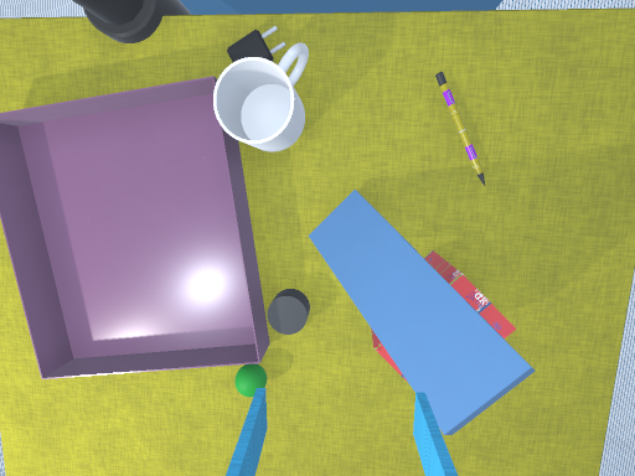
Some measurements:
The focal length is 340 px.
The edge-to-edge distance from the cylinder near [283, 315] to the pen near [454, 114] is 9.7 inches.
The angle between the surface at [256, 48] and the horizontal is 1°.
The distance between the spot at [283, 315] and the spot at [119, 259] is 9.0 inches.
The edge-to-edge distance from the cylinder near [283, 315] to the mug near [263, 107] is 6.6 inches.
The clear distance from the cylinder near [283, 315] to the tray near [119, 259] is 0.4 inches.
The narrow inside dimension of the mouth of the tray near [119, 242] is 10.9 inches.
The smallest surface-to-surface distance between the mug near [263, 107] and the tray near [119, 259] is 0.2 inches.
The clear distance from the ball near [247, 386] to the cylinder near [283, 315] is 2.3 inches.
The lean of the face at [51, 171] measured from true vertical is 90°.
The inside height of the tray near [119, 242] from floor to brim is 1.9 inches.
